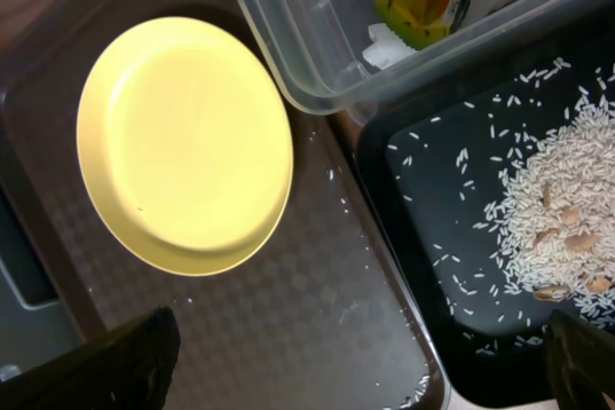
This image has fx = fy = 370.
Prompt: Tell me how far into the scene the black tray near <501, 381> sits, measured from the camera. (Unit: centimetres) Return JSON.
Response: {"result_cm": 24.6}

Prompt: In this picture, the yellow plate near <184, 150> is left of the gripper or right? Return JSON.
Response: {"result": "left"}

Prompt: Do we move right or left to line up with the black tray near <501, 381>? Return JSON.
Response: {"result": "right"}

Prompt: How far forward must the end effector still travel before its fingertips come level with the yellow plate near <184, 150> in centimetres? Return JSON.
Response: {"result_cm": 20.5}

